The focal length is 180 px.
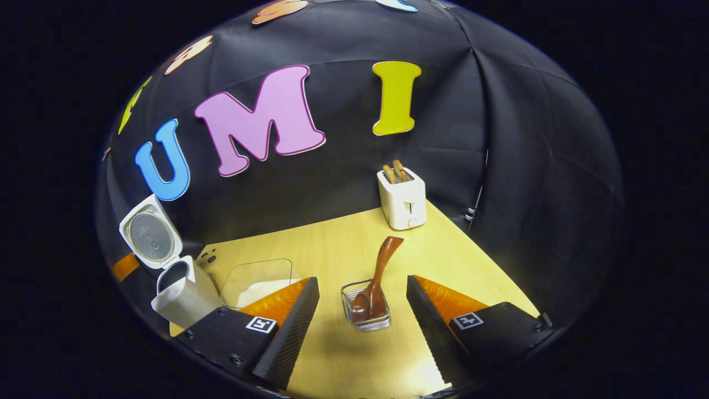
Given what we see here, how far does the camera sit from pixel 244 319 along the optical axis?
0.061 metres

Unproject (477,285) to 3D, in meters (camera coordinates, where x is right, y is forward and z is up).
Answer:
(0.282, 0.301, -0.211)

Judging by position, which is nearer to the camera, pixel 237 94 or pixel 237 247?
pixel 237 94

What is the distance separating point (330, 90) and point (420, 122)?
0.321 m

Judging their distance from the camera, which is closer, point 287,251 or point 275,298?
point 275,298

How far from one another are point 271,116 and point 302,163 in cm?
19.5

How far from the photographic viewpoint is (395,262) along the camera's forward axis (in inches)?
17.25

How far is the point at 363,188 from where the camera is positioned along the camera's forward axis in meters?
0.651

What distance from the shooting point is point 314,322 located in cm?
30.6

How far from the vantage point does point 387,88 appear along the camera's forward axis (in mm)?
422

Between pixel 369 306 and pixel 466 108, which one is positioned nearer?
pixel 369 306

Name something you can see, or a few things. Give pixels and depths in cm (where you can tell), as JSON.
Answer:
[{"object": "wooden spoon", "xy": [380, 265], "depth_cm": 26.8}, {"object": "rice box", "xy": [258, 283], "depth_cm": 41.0}, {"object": "yellow wooden table", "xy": [332, 244], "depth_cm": 56.4}, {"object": "white toaster", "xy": [402, 197], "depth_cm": 49.7}, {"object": "small clear chopstick holder", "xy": [381, 321]}]

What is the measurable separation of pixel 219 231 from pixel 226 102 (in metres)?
0.585

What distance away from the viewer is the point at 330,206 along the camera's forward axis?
664mm

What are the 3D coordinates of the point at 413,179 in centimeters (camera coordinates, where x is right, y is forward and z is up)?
(18.0, 52.7, 8.7)

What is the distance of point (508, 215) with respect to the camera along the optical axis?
1.545 feet

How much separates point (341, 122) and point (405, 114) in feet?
0.712

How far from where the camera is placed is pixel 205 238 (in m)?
0.609
